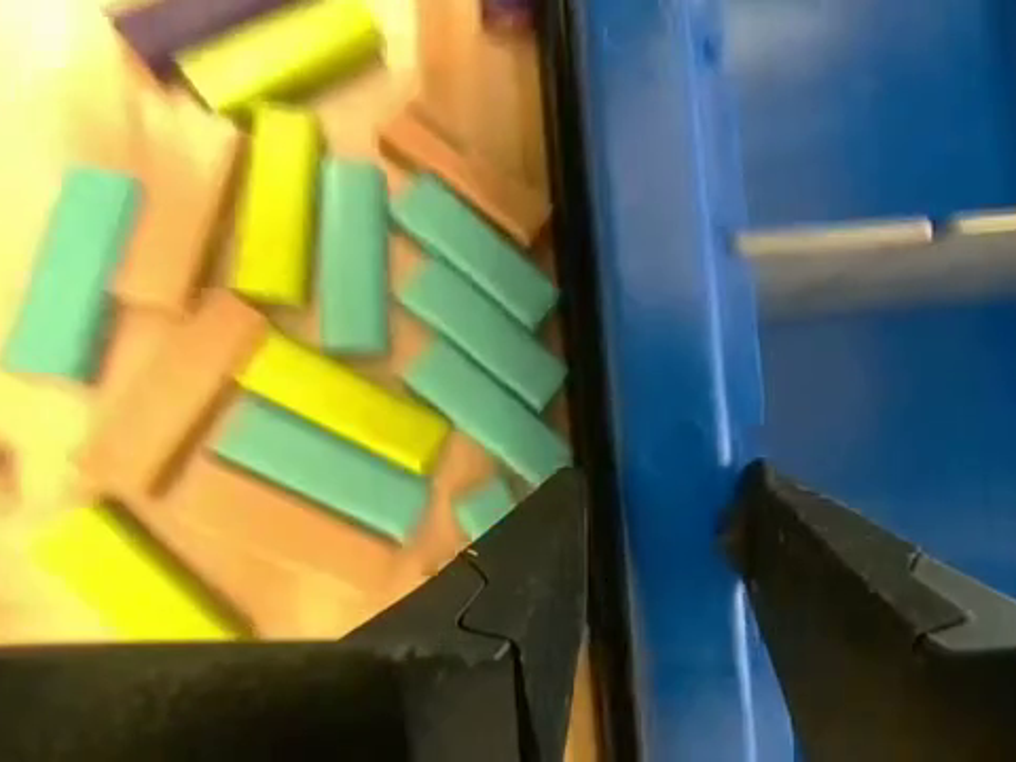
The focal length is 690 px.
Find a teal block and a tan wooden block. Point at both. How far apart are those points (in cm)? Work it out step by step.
Teal block: at (60, 331), depth: about 23.3 cm
Tan wooden block: at (515, 208), depth: about 29.8 cm
Gap in the image plane: about 15.9 cm
Depth gap = 29.8 - 23.3 = 6.5 cm
Straight-line distance = sqrt(gap in the image plane^2 + depth gap^2) = sqrt(15.9^2 + 6.5^2) = 17.2 cm
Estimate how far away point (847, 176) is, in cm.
31.3
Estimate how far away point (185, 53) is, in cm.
25.6
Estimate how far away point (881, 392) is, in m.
0.31
